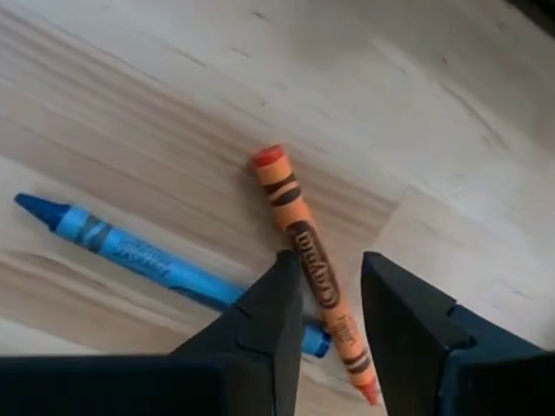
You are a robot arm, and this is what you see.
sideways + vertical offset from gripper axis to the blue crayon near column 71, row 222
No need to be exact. 67 mm left and 15 mm up
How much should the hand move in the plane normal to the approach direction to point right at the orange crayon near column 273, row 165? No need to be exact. 17 mm left and 27 mm up
